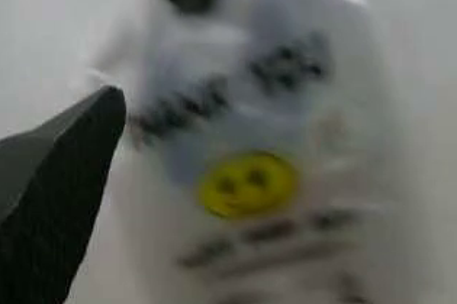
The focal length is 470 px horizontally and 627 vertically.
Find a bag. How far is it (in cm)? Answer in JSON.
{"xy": [260, 162], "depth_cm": 50.3}
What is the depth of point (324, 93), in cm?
47.4
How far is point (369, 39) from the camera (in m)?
0.47
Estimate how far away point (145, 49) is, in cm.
50.6
